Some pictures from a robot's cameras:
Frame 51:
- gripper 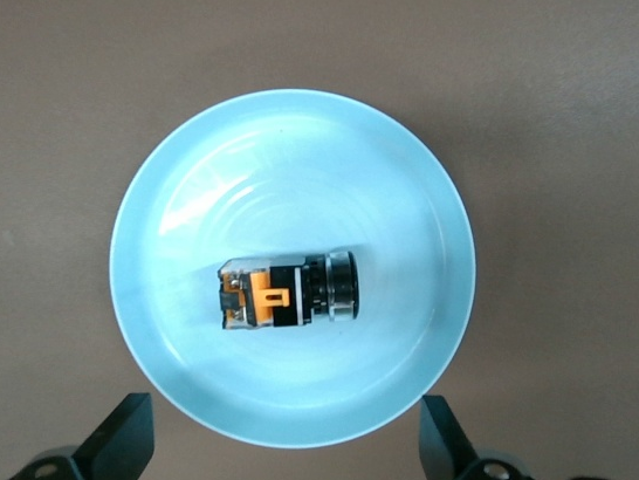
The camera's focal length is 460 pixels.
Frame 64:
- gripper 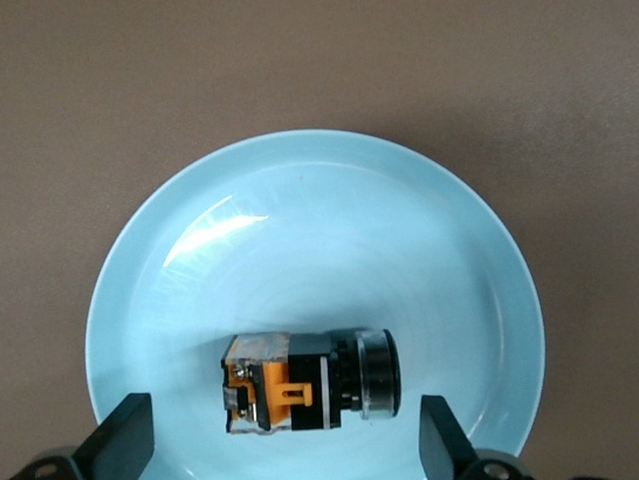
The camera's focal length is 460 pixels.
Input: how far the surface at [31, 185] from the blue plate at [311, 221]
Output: roughly 12.2 cm
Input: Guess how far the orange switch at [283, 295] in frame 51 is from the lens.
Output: roughly 21.1 cm
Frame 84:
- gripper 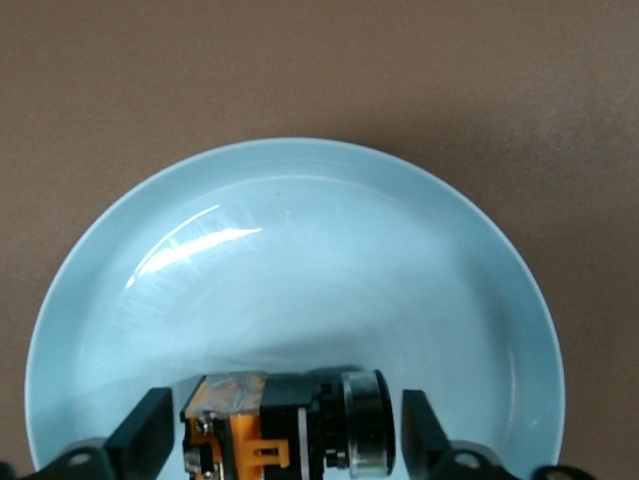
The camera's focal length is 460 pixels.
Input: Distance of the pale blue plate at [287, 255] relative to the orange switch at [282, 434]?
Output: roughly 6.0 cm
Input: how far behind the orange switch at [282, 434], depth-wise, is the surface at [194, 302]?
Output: roughly 2.8 cm
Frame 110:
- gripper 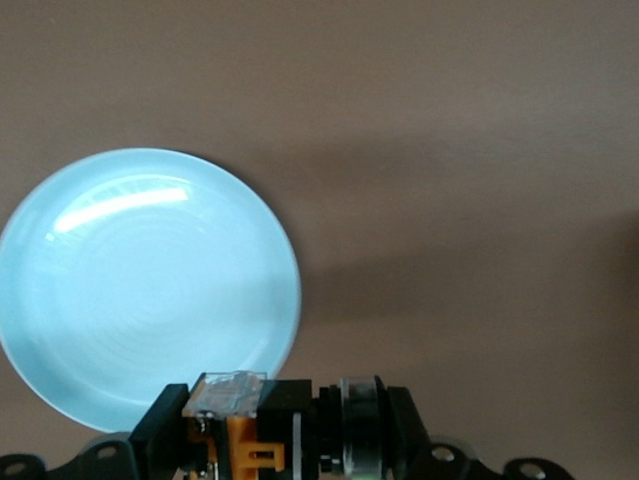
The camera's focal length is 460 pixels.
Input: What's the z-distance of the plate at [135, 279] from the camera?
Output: roughly 29.1 cm
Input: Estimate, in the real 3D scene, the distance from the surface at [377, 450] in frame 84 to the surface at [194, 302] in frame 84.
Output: roughly 8.1 cm
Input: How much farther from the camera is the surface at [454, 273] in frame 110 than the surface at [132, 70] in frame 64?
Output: 14.3 cm
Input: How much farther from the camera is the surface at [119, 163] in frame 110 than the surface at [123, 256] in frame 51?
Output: 4.5 cm
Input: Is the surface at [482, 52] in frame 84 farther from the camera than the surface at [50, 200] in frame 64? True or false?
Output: false
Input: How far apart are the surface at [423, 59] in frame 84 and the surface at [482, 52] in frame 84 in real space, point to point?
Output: roughly 2.2 cm
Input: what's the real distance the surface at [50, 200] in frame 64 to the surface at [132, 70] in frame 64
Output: roughly 6.6 cm
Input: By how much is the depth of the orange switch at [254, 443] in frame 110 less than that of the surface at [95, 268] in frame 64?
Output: 6.3 cm
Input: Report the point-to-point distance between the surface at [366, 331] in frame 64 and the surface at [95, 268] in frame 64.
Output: roughly 12.1 cm
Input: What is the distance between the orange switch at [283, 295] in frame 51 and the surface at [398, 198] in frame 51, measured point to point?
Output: roughly 7.8 cm
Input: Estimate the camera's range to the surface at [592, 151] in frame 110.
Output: roughly 33.7 cm
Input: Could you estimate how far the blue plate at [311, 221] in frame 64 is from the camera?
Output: roughly 18.9 cm
